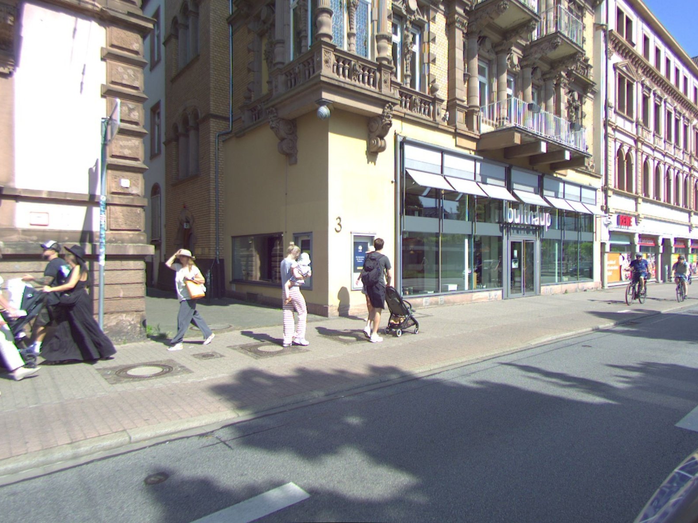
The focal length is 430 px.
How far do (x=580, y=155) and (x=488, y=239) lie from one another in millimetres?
5389

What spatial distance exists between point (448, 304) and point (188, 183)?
1052 cm

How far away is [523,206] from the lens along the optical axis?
51.9 ft

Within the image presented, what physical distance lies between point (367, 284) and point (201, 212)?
31.7ft

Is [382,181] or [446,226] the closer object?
[382,181]

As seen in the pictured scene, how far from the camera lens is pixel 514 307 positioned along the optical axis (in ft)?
42.8

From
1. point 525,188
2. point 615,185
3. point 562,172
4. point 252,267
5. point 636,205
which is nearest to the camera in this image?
point 252,267

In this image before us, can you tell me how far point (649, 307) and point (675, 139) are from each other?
22036 millimetres

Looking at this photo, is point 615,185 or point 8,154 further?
point 615,185

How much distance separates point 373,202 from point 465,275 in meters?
4.76

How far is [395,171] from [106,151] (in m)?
7.24

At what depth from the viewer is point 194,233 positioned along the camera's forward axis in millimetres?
15943

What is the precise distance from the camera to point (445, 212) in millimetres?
14095

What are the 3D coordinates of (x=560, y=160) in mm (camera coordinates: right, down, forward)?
(8730, -4020, 18056)

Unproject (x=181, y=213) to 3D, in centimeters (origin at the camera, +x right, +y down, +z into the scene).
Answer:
(-646, -178, 1655)

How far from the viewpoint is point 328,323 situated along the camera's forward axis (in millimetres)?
9604

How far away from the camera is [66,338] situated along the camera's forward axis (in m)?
5.91

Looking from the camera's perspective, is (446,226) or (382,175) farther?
(446,226)

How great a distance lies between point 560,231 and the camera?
18.4m

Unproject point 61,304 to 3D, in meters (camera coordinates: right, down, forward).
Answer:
(-4.02, 0.58, 5.97)

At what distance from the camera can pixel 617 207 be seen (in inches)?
888

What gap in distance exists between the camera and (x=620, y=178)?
23107 mm

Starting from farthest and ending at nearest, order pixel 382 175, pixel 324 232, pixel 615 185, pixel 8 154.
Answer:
pixel 615 185
pixel 382 175
pixel 324 232
pixel 8 154
